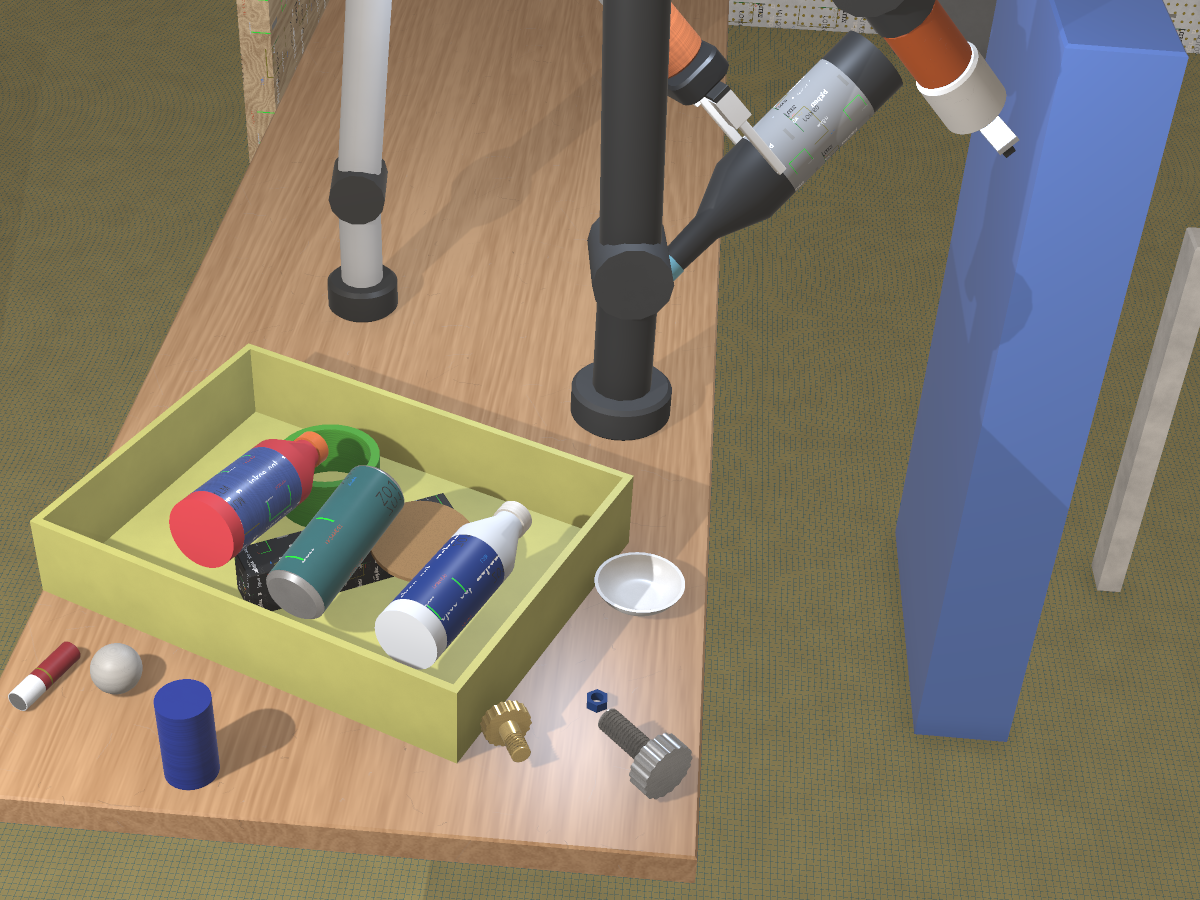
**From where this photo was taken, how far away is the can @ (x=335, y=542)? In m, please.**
1.41 m

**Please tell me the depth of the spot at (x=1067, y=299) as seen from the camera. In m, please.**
2.19 m

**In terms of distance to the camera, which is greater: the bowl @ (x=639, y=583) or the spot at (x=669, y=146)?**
the spot at (x=669, y=146)

